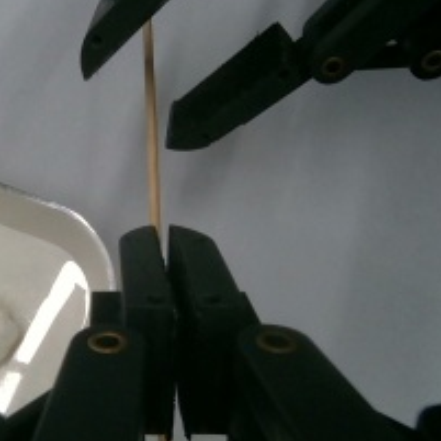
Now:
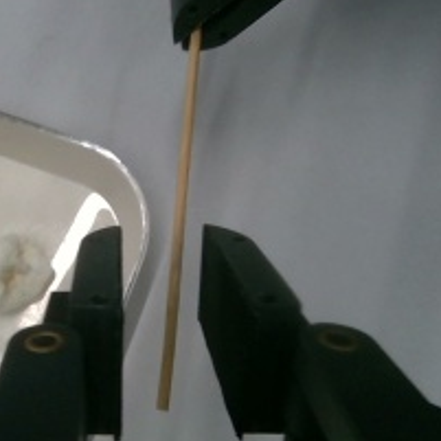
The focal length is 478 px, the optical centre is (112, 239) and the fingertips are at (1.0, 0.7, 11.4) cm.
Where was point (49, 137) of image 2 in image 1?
[17, 197]
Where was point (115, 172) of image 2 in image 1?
[82, 233]
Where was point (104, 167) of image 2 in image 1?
[71, 228]
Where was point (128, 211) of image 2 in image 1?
[95, 272]
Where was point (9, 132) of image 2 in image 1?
out of view
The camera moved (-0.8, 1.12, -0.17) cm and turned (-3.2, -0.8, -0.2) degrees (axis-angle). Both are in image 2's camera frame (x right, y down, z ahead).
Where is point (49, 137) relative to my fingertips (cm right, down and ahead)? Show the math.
Match in image 1: (17, 197)
Lens distortion: small
Corrected for the turn = (17, 197) rotated by (3.2, 0.8, 0.2) degrees = (24, 170)
Shift in y = 170 − 137 = 33 px
Pixels from centre = 170 − 239 = -69 px
Depth = (focal length × move down − pixels from centre × move ahead) / shift = (478 × 1.12 − (-69) × (-0.17)) / 33 = (535.36 − 11.73) / 33 = 523.63 / 33 = 15.9 cm
Right of the camera = (x − centre x) × depth / focal length = (49 − 112) × 15.9 / 478 = -2.1 cm
Down from the camera = (y − centre y) × depth / focal length = (137 − 239) × 15.9 / 478 = -3.4 cm
Offset = (right, down, depth) − fingertips = (-2.1, -3.4, 15.9) − (1.0, 0.7, 11.4) = (-3.1, -4.1, 4.5) cm
Between the fingers? no
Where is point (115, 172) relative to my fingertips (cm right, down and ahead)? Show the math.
Match in image 1: (82, 233)
Lens distortion: small
Corrected for the turn = (82, 233) rotated by (3.2, 0.8, 0.2) degrees = (89, 206)
Shift in y = 206 − 172 = 34 px
Pixels from centre = 206 − 239 = -33 px
Depth = (focal length × move down − pixels from centre × move ahead) / shift = (478 × 1.12 − (-33) × (-0.17)) / 34 = (535.36 − 5.61) / 34 = 529.75 / 34 = 15.6 cm
Right of the camera = (x − centre x) × depth / focal length = (115 − 112) × 15.6 / 478 = 0.1 cm
Down from the camera = (y − centre y) × depth / focal length = (172 − 239) × 15.6 / 478 = -2.2 cm
Offset = (right, down, depth) − fingertips = (0.1, -2.2, 15.6) − (1.0, 0.7, 11.4) = (-0.9, -2.9, 4.2) cm
Between the fingers? no
